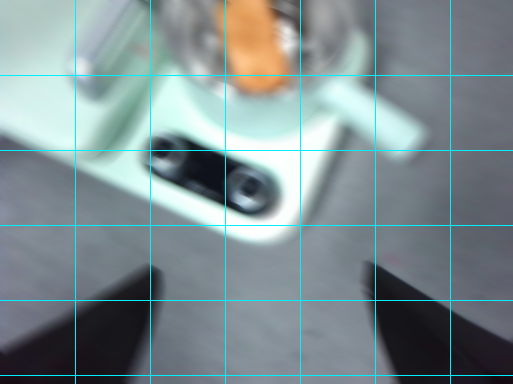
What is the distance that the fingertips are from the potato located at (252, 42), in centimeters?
From the fingertips, the distance to the potato located at (252, 42) comes to 21.3 cm.
